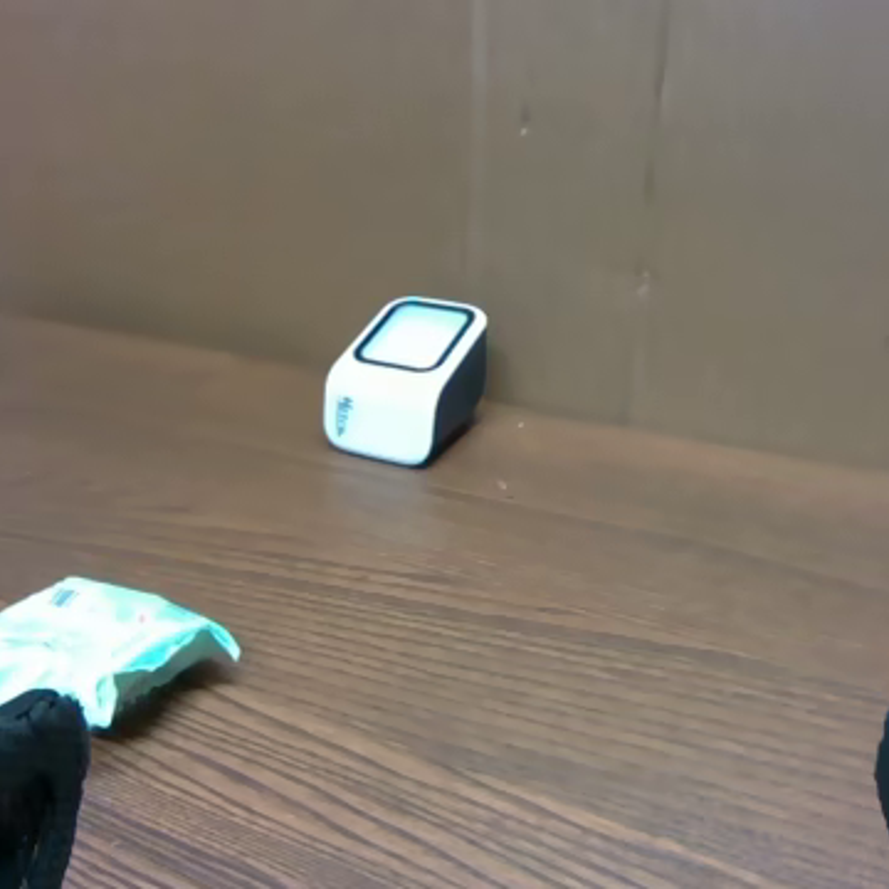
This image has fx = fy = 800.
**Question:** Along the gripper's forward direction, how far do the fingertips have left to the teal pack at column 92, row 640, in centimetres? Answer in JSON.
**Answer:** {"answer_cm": 20.4}

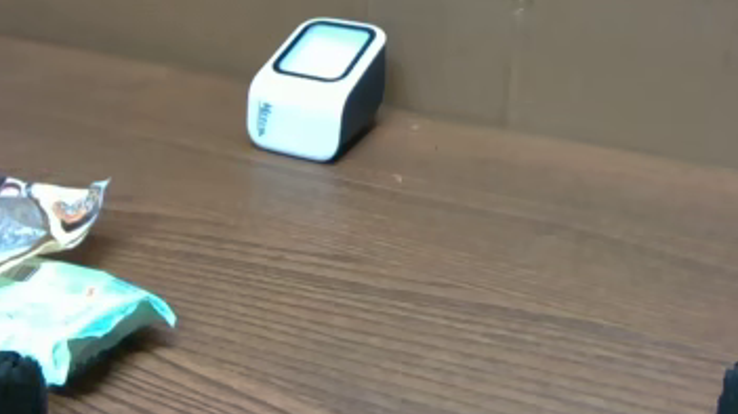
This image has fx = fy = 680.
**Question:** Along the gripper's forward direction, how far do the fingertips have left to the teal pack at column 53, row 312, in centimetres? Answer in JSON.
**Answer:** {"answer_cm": 20.4}

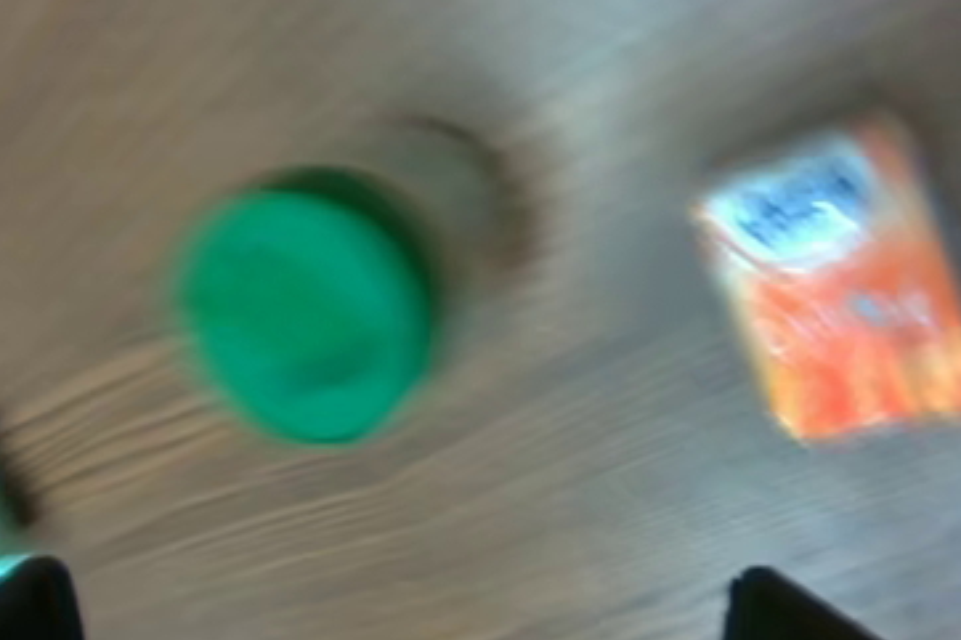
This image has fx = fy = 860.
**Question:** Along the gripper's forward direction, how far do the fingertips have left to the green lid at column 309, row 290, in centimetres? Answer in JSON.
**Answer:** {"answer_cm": 10.8}

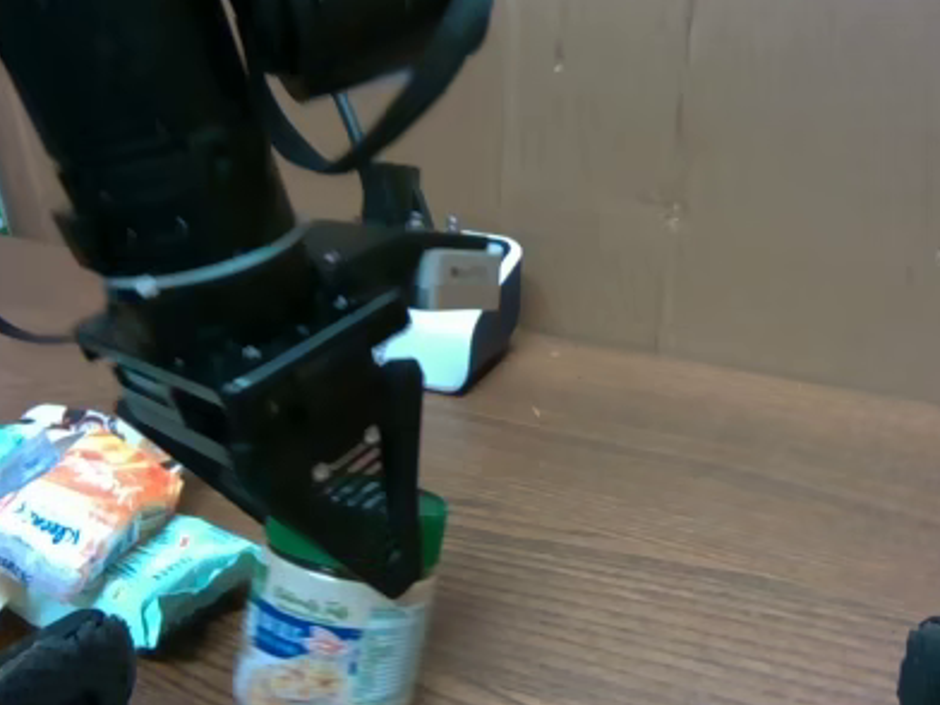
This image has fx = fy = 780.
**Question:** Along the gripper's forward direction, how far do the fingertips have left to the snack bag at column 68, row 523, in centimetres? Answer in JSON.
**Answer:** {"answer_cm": 19.4}

